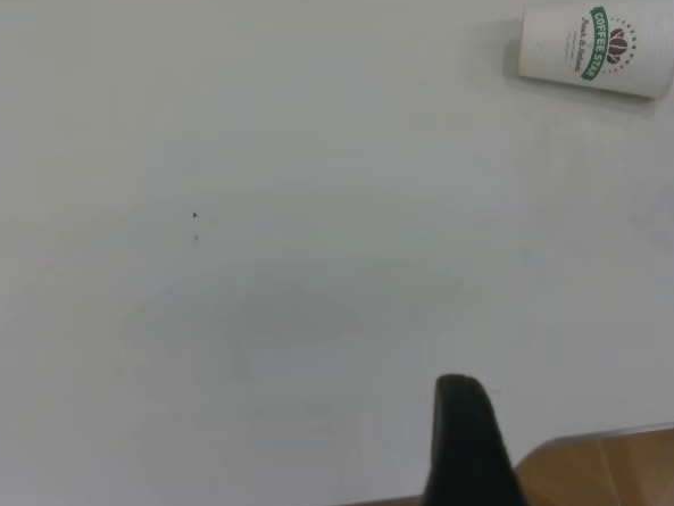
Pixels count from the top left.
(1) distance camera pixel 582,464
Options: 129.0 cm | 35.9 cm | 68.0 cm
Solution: 129.0 cm
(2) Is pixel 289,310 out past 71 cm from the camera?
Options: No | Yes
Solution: No
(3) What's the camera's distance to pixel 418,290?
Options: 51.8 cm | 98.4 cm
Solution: 51.8 cm
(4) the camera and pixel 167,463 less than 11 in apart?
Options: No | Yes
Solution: No
